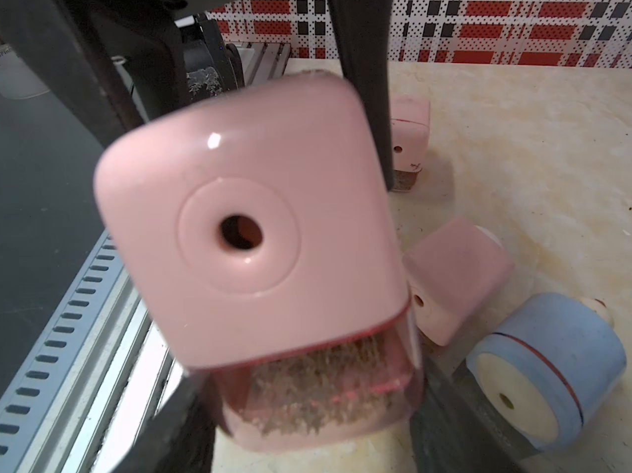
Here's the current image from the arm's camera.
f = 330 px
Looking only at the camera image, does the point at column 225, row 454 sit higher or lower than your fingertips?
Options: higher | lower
lower
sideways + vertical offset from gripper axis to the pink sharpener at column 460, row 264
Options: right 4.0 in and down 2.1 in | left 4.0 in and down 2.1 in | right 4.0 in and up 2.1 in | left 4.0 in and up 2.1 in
right 4.0 in and down 2.1 in
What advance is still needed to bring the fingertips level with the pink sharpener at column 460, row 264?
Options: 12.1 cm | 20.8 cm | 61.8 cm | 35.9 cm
12.1 cm
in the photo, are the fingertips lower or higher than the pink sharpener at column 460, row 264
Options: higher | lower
lower
